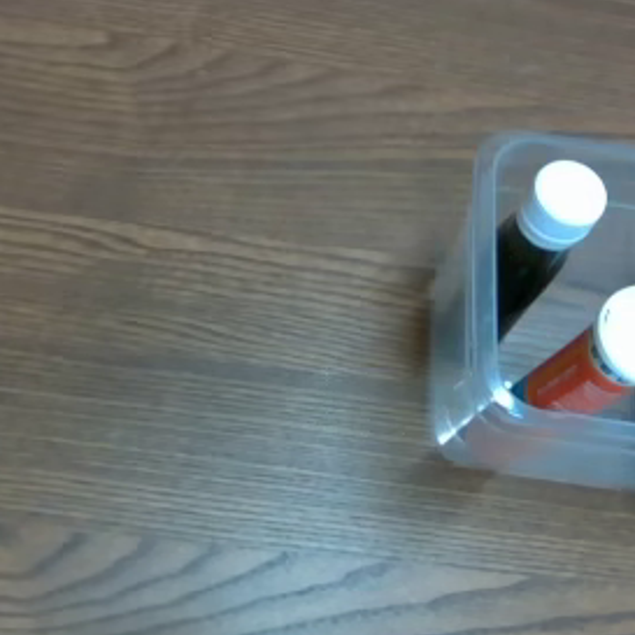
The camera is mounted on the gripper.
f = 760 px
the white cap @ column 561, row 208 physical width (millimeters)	26
